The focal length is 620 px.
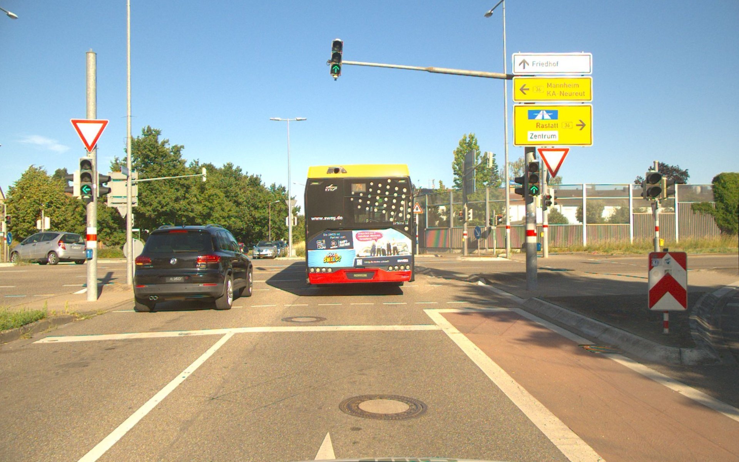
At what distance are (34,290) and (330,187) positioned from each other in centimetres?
980

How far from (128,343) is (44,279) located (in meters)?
14.9

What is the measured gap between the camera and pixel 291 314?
454 inches

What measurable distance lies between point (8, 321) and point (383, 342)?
586cm

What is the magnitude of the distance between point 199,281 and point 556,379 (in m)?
7.26

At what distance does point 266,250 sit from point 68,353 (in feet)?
141

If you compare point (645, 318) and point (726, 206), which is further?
point (726, 206)

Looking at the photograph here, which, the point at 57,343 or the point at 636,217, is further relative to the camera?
the point at 636,217

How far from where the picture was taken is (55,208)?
2072 inches

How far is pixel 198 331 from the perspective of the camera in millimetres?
9775

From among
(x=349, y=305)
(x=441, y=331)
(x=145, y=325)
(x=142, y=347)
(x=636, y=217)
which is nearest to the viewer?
(x=142, y=347)

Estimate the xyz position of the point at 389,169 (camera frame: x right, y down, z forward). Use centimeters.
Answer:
(31, -124, 1413)

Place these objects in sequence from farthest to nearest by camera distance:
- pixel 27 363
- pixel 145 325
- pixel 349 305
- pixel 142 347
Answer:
1. pixel 349 305
2. pixel 145 325
3. pixel 142 347
4. pixel 27 363

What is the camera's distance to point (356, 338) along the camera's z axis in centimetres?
893

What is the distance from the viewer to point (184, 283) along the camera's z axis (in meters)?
11.4

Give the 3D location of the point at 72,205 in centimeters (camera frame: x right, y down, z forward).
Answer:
(-3211, -224, 6589)

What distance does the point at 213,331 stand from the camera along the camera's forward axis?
31.9ft

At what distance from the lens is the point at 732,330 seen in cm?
972

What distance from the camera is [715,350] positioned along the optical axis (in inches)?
305

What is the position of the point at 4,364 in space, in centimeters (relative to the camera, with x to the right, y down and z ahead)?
(-454, 161, 761)

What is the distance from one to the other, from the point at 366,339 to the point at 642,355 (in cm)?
372

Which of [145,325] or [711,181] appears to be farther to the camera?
[711,181]

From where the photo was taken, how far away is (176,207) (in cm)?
6686
